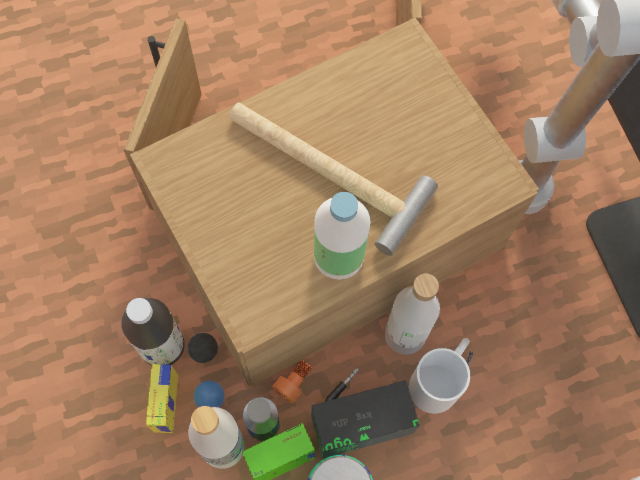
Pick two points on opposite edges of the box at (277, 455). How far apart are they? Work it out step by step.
True size ≈ 8.4 cm
Edges: (249, 468), (310, 440)
Size in the image = √((310 - 249)² + (468 - 440)²) = 67 px
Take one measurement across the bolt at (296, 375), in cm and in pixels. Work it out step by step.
True size ≈ 6.2 cm
Edges: (280, 396), (307, 363)
Size in the image = √((307 - 280)² + (396 - 363)²) = 43 px
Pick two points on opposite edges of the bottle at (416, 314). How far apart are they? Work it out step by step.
True size ≈ 5.8 cm
Edges: (394, 303), (434, 323)
Size in the image = √((434 - 394)² + (323 - 303)²) = 45 px
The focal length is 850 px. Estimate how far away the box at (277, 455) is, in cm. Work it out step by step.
Distance from the camera = focal length × true size / size in the image = 850 × 8.4 / 67 = 106.6 cm
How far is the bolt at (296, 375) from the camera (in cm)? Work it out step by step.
Distance from the camera = focal length × true size / size in the image = 850 × 6.2 / 43 = 122.6 cm
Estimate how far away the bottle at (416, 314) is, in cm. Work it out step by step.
Distance from the camera = focal length × true size / size in the image = 850 × 5.8 / 45 = 109.6 cm
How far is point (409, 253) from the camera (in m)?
1.062
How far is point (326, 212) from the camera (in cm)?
93.6
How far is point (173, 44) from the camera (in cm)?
116.8
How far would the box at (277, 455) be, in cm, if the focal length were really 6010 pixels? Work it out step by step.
Distance from the camera = focal length × true size / size in the image = 6010 × 8.4 / 67 = 753.5 cm
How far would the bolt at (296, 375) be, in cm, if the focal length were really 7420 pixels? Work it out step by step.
Distance from the camera = focal length × true size / size in the image = 7420 × 6.2 / 43 = 1069.9 cm
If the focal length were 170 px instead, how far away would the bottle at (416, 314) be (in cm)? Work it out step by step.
Distance from the camera = focal length × true size / size in the image = 170 × 5.8 / 45 = 21.9 cm
